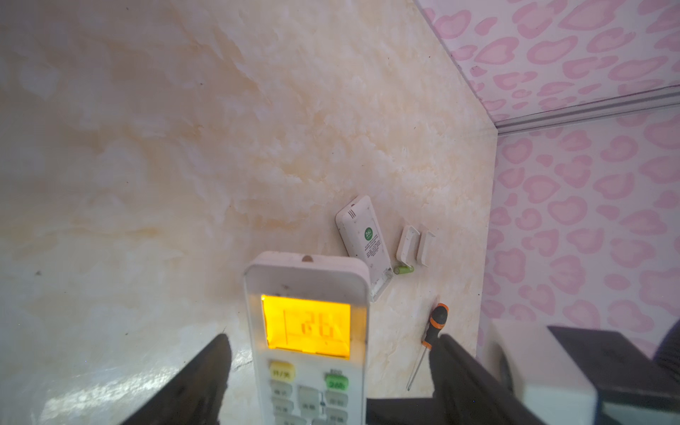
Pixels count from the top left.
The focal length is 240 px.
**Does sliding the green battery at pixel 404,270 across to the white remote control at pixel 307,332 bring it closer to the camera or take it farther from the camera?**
Closer

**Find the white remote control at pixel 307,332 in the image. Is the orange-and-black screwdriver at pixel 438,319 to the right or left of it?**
Right

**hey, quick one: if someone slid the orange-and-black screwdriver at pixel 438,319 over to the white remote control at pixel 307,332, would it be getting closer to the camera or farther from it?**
Closer

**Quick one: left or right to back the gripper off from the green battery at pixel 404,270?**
Left

